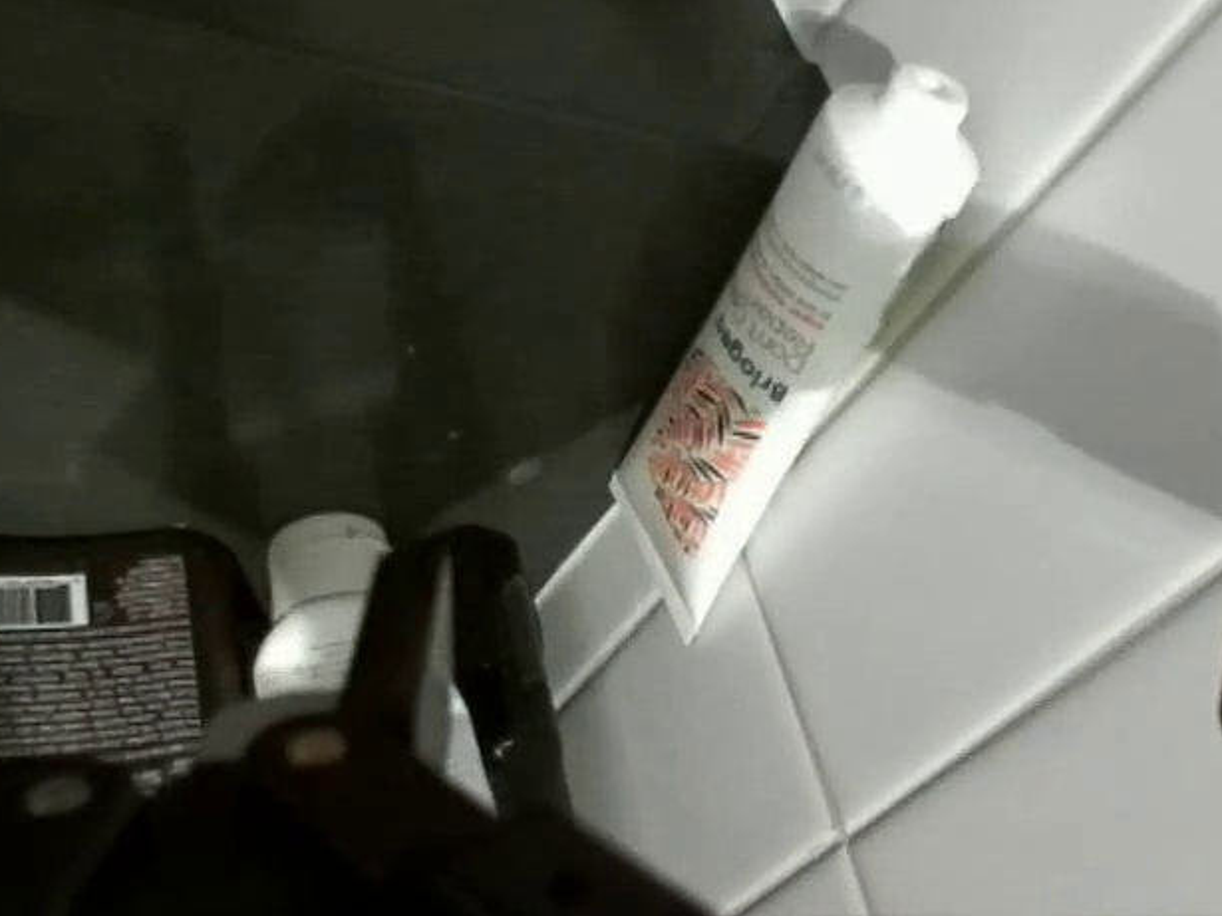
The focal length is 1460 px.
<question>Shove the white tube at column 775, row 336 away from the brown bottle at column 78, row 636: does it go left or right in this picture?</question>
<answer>right</answer>
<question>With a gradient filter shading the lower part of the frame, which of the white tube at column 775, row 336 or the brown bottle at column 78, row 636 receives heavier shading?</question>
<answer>the brown bottle</answer>
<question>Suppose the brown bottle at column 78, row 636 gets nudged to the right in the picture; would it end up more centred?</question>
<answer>yes</answer>
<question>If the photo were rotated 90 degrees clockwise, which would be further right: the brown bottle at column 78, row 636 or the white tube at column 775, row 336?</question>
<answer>the white tube</answer>
